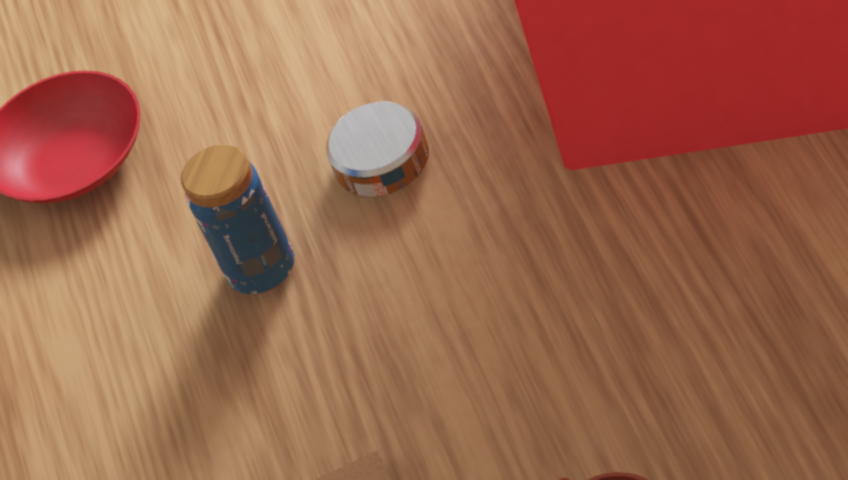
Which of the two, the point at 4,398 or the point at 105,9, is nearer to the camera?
the point at 4,398

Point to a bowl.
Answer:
(66,135)

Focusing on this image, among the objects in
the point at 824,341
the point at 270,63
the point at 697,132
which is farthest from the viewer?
the point at 270,63

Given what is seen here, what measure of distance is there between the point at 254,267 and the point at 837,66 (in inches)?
19.68

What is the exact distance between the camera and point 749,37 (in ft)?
5.828

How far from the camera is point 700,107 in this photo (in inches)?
72.41

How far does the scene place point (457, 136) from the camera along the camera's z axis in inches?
77.05

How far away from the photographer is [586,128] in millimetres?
1860

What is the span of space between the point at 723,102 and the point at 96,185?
21.90 inches

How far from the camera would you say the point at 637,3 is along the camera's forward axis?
174.9 cm

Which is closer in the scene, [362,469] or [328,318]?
[362,469]

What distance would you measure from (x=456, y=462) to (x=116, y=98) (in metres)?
0.533

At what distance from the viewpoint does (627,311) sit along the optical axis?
5.883 ft

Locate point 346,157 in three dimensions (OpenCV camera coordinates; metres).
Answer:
(-0.066, -0.070, 1.925)

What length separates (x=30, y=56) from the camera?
215.8 cm

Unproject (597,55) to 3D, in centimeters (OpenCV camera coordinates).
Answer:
(13.8, -14.6, 179.4)

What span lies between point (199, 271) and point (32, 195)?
0.194m

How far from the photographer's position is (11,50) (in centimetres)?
217.0
